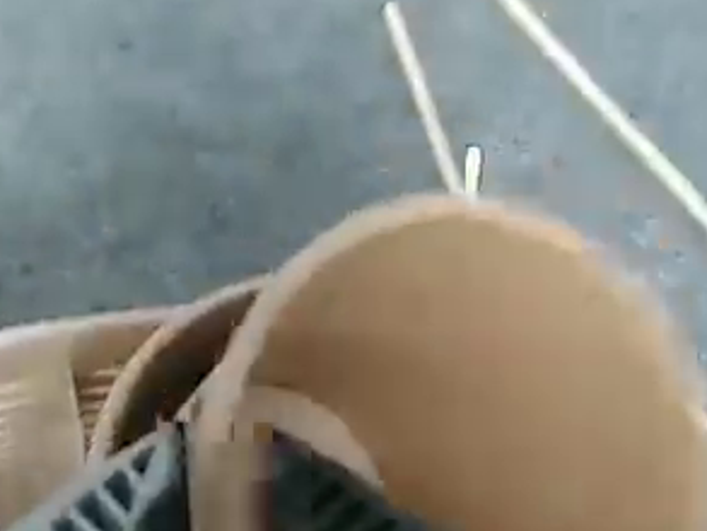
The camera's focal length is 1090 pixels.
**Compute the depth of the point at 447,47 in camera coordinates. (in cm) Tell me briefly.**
Around 45.3 centimeters.

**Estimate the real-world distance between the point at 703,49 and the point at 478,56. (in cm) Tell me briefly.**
Just about 10.8 centimeters.

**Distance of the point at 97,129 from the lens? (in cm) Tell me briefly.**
39.3 centimeters, roughly.

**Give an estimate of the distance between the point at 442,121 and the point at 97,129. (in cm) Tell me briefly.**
Just about 13.6 centimeters.

